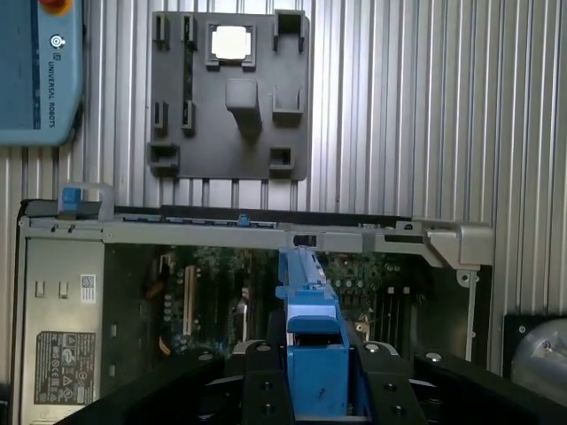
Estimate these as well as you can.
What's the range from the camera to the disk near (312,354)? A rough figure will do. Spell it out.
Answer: Eleven centimetres
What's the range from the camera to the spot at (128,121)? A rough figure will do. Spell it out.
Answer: Forty-five centimetres
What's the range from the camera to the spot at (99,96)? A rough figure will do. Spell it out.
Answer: Forty-five centimetres
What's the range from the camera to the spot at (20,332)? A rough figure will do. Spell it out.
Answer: Thirty centimetres
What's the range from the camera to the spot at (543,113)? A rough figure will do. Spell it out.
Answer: Forty-eight centimetres
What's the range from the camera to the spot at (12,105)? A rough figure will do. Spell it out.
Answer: Forty-two centimetres
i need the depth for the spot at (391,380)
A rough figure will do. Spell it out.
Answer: Nine centimetres
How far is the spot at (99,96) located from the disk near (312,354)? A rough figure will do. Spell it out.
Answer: Forty-seven centimetres
